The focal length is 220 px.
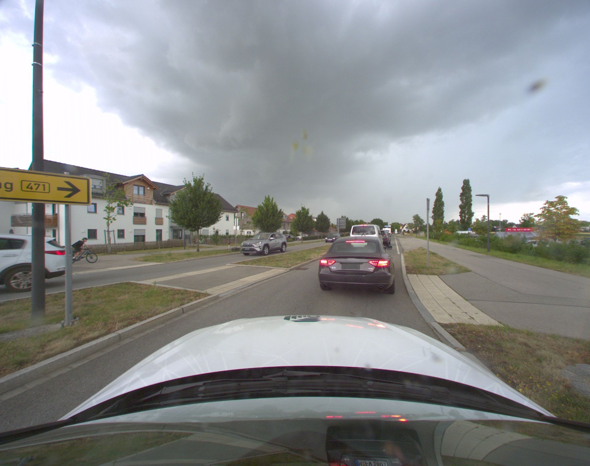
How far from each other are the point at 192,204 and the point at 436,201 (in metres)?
73.4

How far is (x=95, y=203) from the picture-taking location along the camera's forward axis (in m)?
3.64

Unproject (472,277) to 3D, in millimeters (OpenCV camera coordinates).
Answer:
(5259, 1363, 6692)

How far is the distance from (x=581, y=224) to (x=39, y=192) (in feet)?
90.6

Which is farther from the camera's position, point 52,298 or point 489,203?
point 489,203

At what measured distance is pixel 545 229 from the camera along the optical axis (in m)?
17.2

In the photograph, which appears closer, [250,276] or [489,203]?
[250,276]

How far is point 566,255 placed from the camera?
43.7 feet

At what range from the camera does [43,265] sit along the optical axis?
6625mm

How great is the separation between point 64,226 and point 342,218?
2537 inches

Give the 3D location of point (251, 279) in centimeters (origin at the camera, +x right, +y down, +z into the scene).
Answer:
(-156, 156, 723)

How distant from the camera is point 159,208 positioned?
31.2 meters

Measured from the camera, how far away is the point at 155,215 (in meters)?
30.8

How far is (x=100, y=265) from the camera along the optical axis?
40.4 feet

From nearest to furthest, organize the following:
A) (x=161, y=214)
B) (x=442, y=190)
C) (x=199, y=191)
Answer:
(x=199, y=191), (x=161, y=214), (x=442, y=190)

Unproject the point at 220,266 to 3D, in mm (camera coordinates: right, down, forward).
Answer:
(-3732, 1630, 10479)

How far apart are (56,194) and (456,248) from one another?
23.6 m

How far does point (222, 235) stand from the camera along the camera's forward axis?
3704 cm

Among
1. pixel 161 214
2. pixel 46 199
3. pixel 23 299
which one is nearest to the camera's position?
pixel 46 199

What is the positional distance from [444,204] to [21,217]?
290 ft

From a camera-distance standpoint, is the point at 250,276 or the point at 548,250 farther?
the point at 548,250

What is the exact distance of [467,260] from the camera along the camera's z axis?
1094cm

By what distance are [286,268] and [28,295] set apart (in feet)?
24.4
